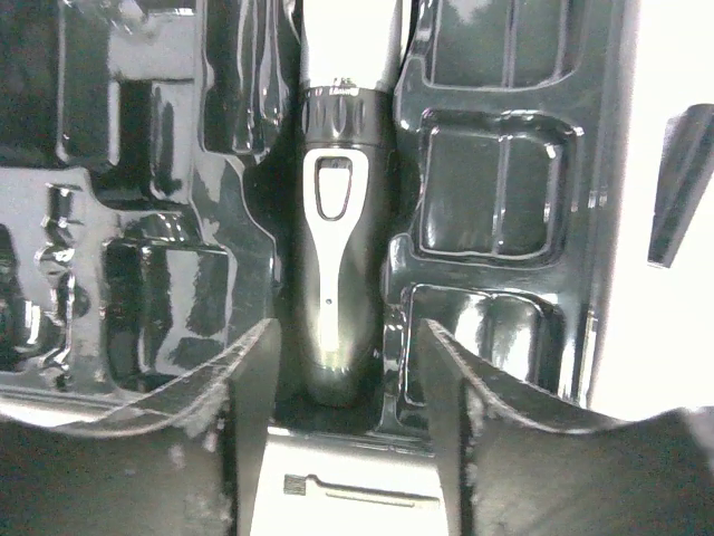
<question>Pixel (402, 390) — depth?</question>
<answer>About 16.4 cm.</answer>
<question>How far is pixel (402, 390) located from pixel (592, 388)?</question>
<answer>About 6.5 cm.</answer>
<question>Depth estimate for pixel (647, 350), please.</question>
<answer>About 19.4 cm.</answer>
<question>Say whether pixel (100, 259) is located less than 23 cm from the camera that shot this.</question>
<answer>Yes.</answer>
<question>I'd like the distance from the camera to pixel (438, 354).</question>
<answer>About 11.8 cm.</answer>
